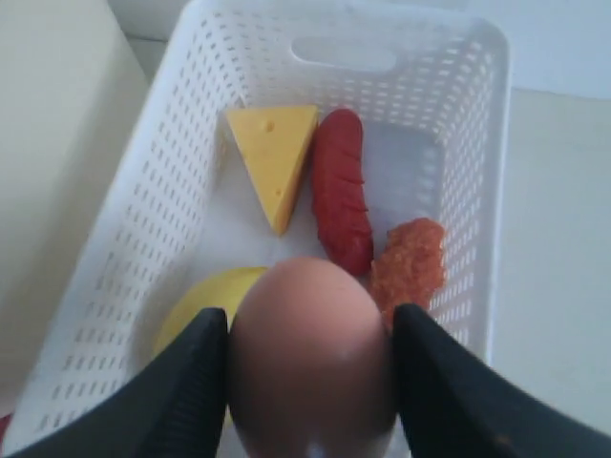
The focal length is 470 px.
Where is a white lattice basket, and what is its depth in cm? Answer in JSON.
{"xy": [423, 73], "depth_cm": 23.3}
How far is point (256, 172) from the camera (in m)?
0.243
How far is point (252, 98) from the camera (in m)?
0.281
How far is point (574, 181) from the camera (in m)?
0.259
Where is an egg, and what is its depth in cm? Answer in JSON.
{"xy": [310, 377], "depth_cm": 9.4}
